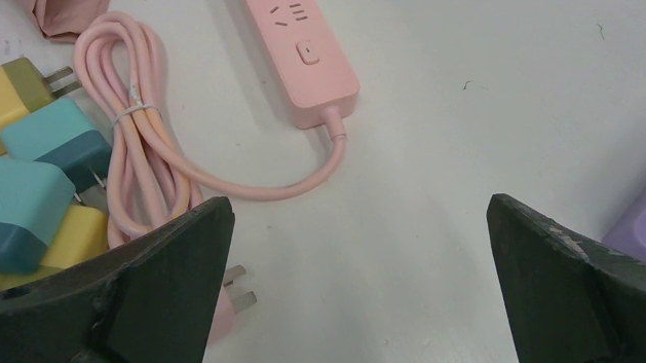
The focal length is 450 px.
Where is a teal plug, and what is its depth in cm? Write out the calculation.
Pixel: (52, 137)
Edge pixels: (30, 114), (90, 186)
Apparent size = √((90 − 30)² + (186 − 114)²) = 94 px
True size ≈ 5.0 cm
Distance from the camera = focal length × true size ÷ apparent size = 450 × 5.0 ÷ 94 = 23.9 cm
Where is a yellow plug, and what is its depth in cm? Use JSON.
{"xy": [4, 94], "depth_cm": 24.2}
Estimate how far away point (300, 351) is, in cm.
21.8
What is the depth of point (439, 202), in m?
0.27
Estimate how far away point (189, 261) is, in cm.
11.2
